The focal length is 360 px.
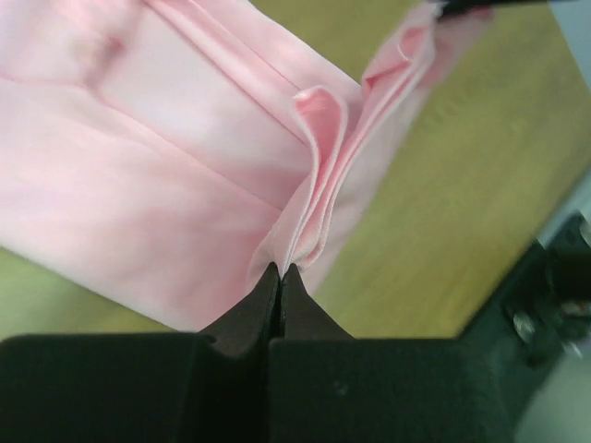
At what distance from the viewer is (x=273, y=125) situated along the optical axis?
29.5cm

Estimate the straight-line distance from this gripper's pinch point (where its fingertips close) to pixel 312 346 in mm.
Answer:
116

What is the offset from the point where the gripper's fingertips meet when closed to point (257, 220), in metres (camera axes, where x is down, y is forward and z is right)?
(-0.023, 0.133, -0.025)

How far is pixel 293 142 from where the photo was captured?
0.300 metres

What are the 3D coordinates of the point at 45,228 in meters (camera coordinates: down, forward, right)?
(0.002, 0.224, -0.158)

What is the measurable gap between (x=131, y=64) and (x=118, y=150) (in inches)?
2.50

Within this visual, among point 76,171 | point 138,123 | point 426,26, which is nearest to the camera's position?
point 426,26

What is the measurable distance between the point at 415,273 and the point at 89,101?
0.996 ft

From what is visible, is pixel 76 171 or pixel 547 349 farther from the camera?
pixel 547 349

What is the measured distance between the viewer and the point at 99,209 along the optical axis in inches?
9.36

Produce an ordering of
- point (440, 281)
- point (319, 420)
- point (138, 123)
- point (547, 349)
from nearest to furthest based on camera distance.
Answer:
point (319, 420), point (138, 123), point (440, 281), point (547, 349)

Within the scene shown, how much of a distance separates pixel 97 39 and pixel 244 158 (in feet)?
0.417

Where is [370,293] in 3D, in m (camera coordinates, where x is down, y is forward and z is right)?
(0.061, 0.322, 0.065)

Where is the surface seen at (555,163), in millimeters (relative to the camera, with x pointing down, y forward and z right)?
(-80, 463, 334)

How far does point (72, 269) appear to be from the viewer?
22.8cm

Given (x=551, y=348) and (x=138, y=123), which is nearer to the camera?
(x=138, y=123)

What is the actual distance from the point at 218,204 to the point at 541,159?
415 mm

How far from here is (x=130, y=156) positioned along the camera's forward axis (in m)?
0.249

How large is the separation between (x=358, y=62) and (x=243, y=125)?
140 millimetres

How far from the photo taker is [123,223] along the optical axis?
24.3cm

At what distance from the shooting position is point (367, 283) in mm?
322

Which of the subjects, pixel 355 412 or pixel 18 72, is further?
pixel 18 72

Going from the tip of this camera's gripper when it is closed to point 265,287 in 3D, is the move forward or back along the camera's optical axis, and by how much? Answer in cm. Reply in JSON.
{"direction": "back", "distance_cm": 3.5}

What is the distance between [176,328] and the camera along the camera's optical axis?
0.252 meters

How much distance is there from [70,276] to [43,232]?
3.2cm

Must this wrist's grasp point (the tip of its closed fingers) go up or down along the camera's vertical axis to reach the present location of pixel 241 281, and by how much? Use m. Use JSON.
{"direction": "down", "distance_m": 0.023}

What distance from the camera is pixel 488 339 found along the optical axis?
1.245 ft
